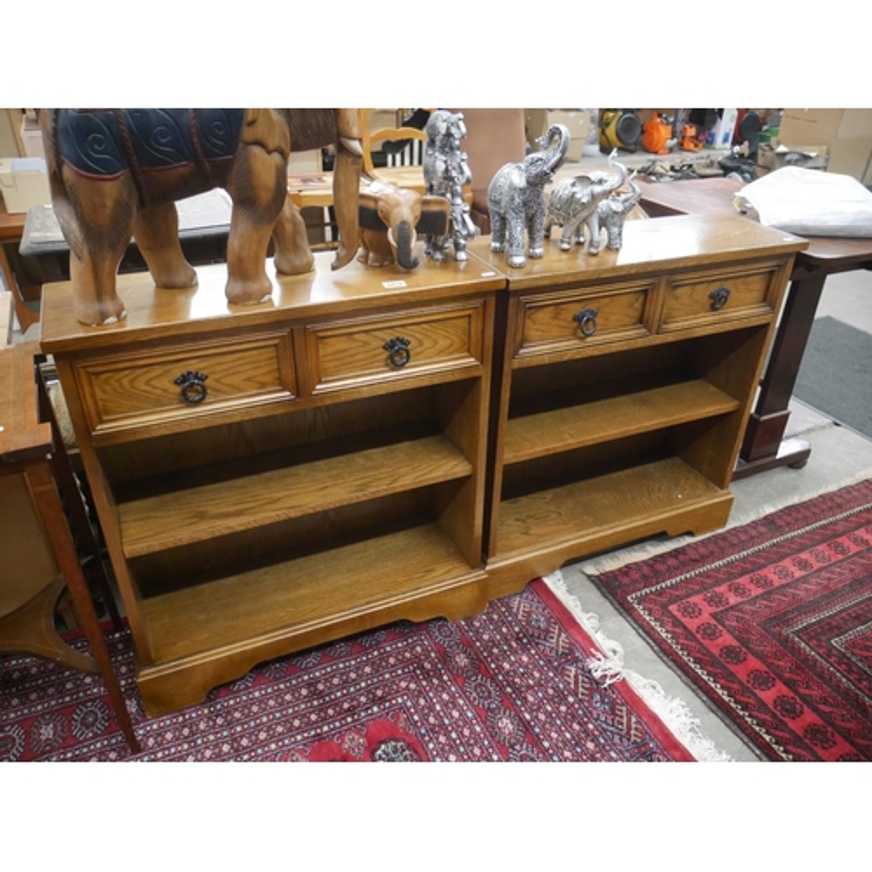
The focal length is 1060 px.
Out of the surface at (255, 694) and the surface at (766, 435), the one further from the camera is the surface at (766, 435).
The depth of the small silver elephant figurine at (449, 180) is 223 centimeters.
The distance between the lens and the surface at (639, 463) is 301 centimeters.
